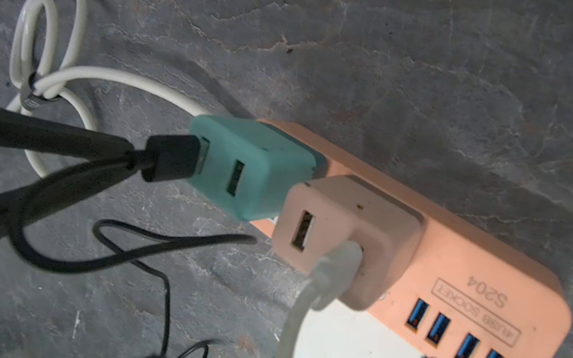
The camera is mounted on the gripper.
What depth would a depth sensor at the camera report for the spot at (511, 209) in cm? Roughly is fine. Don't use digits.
Fourteen centimetres

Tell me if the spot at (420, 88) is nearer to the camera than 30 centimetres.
Yes

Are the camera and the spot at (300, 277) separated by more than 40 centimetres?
No

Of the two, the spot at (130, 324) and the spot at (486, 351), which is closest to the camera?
The spot at (486, 351)

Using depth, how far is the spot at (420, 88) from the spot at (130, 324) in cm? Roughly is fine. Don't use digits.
Twenty-seven centimetres

